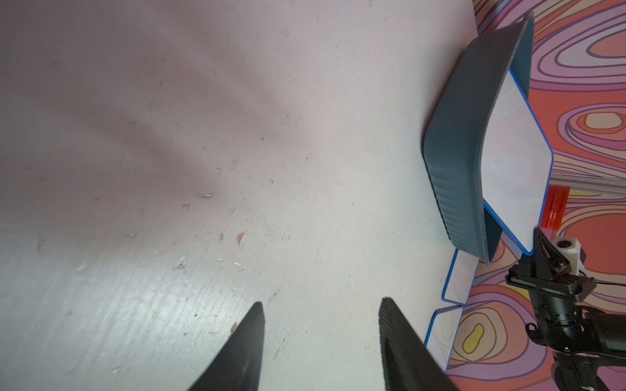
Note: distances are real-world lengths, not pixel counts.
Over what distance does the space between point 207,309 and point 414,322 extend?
0.405 metres

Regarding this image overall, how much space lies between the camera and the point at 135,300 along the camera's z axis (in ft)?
0.368

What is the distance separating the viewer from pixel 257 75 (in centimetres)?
13.3

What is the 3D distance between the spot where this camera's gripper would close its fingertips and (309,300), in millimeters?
114

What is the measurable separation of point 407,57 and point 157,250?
276 mm

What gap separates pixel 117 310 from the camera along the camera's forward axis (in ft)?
0.353

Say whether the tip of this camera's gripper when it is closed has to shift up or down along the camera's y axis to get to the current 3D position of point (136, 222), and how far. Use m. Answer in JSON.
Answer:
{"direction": "up", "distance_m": 0.037}

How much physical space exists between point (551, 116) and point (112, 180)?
0.778 meters

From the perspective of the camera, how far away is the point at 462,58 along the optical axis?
1.009ft

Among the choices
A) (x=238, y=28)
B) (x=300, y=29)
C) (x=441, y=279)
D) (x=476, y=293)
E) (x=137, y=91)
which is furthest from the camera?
(x=476, y=293)

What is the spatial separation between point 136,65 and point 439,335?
718mm

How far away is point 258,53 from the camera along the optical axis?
13.1 cm

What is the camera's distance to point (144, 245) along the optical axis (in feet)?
0.363

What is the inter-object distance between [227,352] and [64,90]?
11.1cm

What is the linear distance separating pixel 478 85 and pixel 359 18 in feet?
0.583

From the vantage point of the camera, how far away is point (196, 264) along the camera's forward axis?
5.07 inches

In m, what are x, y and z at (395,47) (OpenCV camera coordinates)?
(0.083, -0.136, 0.219)

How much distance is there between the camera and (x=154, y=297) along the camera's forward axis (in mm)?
117

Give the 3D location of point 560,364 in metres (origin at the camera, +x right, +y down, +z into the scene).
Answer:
(0.430, 0.280, 0.378)

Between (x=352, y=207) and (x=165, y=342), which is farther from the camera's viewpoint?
(x=352, y=207)

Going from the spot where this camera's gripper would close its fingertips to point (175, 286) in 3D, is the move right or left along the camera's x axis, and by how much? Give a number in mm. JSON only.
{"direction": "left", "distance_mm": 78}

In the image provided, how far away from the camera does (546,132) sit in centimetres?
55.2

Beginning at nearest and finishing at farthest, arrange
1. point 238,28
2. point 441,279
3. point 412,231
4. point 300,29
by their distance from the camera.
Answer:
point 238,28
point 300,29
point 412,231
point 441,279

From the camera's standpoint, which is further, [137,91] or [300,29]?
[300,29]

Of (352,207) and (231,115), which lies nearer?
(231,115)

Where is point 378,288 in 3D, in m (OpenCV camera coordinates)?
(0.086, 0.118, 0.287)

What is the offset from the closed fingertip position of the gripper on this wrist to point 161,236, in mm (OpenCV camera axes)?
(-80, -29, 20)
